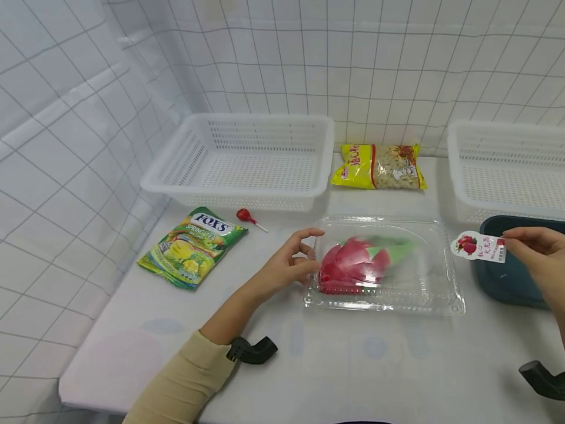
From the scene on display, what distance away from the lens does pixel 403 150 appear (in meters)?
0.602

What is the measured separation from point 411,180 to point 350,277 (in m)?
0.298

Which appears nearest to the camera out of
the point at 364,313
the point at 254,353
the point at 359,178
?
the point at 254,353

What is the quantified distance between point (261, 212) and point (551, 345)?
54.3 cm

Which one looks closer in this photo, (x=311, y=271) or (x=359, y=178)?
(x=311, y=271)

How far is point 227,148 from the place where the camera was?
2.406ft

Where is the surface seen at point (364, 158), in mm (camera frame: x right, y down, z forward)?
(178, -129, 594)

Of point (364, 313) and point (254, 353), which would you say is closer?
point (254, 353)

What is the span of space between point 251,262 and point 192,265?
10.1cm

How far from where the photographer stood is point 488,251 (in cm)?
35.7

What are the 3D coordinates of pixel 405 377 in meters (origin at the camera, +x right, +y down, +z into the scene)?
(0.174, 0.261, 0.377)

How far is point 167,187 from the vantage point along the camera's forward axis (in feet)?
2.009

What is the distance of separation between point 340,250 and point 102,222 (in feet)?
1.184

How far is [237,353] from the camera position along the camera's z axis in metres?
0.391

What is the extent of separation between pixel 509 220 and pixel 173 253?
0.599 metres

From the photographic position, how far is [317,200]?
0.593 meters

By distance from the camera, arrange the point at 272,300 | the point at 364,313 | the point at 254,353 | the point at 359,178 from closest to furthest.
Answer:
the point at 254,353, the point at 364,313, the point at 272,300, the point at 359,178

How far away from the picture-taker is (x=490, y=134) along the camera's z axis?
21.70 inches

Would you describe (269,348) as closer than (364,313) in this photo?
Yes

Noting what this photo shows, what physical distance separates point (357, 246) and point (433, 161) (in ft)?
1.218

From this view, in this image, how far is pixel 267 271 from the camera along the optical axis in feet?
1.348

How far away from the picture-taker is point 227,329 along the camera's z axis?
15.35 inches

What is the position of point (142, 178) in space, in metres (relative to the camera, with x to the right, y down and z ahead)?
(-0.253, -0.069, 0.565)
